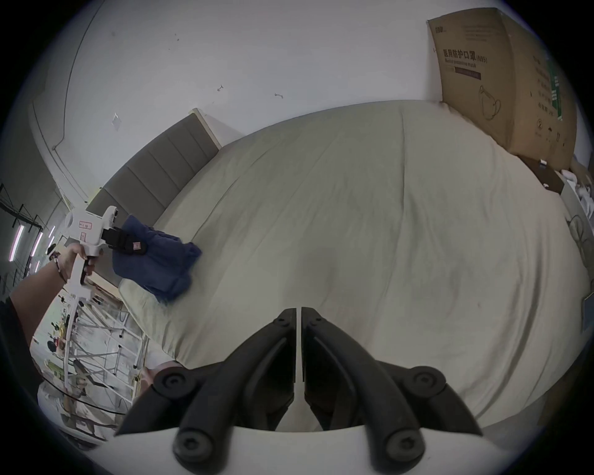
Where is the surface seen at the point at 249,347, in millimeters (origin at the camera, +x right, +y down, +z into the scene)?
(-21, 48, 66)

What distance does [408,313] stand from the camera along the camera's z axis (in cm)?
16.4

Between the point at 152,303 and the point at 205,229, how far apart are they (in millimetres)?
257

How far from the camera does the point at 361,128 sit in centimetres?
49.0

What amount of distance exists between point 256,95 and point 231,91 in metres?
0.178

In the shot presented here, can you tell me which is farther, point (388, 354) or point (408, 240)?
point (408, 240)

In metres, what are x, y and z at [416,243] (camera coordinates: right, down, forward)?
(0.168, 0.008, 0.210)

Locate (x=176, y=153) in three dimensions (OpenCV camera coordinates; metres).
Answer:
(-0.717, -0.499, 0.807)

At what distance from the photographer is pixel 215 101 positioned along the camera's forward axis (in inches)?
33.58

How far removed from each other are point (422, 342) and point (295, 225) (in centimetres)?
26.4

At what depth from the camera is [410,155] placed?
0.325 m

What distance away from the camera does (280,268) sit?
268 mm

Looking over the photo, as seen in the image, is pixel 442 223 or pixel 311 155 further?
pixel 311 155

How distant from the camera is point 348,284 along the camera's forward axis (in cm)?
21.6

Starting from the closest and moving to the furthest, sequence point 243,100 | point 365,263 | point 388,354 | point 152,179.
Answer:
point 388,354, point 365,263, point 152,179, point 243,100

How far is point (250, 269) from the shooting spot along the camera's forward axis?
29.0cm

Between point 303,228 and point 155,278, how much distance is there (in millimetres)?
331

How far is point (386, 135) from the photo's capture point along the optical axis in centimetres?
40.9

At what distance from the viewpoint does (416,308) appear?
0.536 ft

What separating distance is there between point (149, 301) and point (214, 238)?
0.273m

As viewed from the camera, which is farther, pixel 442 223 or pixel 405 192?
pixel 405 192

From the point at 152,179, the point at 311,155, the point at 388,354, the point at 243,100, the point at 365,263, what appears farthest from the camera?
the point at 243,100

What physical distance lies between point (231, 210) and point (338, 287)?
343mm
